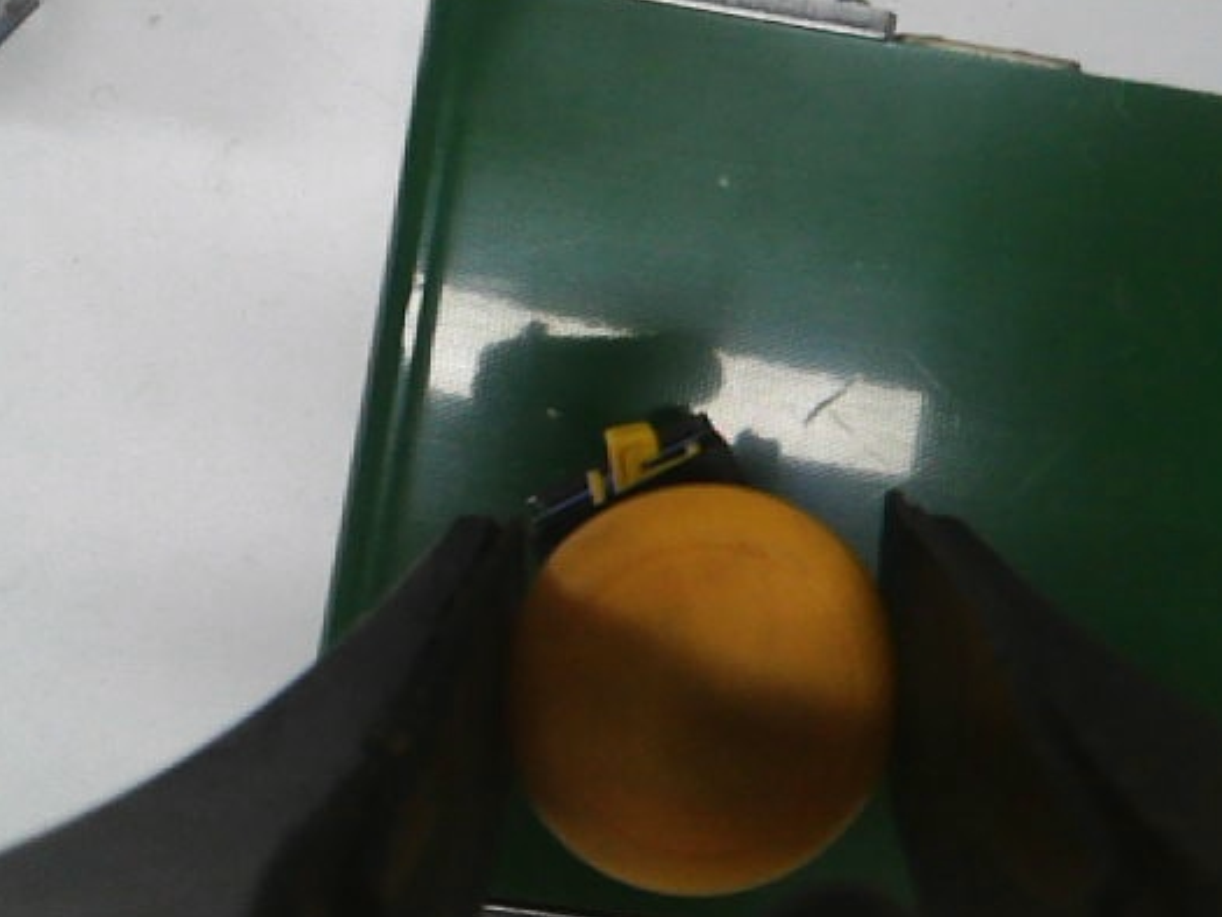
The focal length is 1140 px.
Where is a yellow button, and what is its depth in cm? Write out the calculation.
Position in the image: (704, 673)
Edge pixels: (701, 485), (701, 894)
Apparent size = 894 - 485 = 409 px
True size ~ 3.9 cm
Depth = focal length * true size / apparent size = 1140 * 3.9 / 409 = 10.9 cm
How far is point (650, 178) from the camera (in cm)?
19.5
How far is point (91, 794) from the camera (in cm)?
25.0
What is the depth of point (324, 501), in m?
0.255
